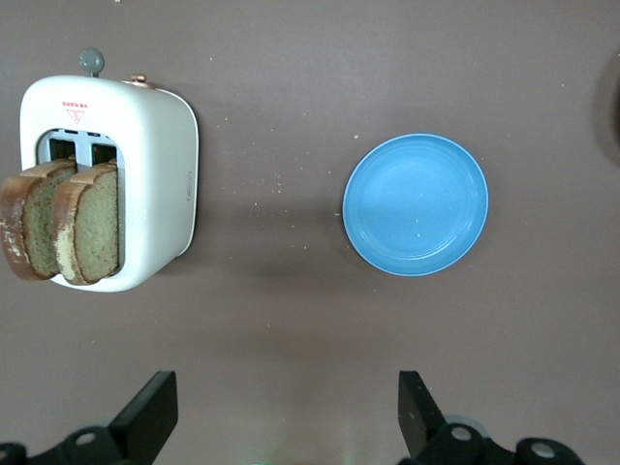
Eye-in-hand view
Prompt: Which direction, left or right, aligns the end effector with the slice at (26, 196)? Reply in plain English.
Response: left

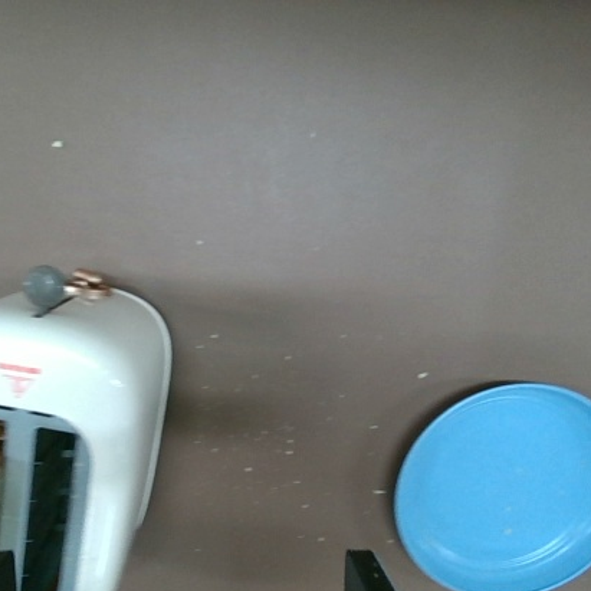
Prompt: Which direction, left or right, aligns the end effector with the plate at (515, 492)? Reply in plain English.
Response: right

